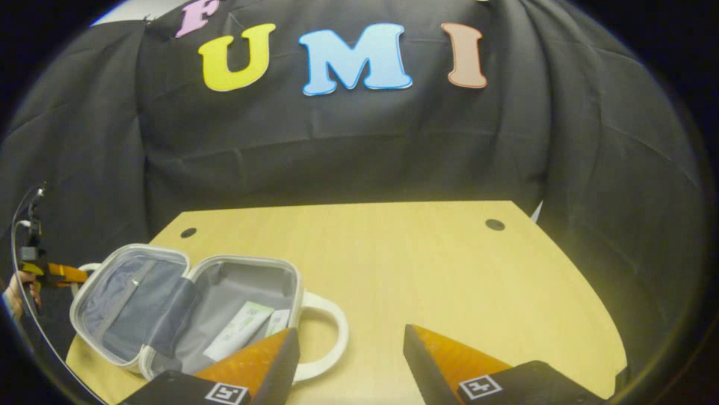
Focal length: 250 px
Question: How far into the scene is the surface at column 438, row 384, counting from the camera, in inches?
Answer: 2.7

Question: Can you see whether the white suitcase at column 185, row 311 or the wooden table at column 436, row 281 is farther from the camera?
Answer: wooden table

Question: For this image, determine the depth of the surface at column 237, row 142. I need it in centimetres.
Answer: 70.1

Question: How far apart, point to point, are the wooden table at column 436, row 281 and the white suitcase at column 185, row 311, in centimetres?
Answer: 41.7

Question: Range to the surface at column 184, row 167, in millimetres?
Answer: 726

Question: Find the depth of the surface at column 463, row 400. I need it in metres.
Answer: 0.052

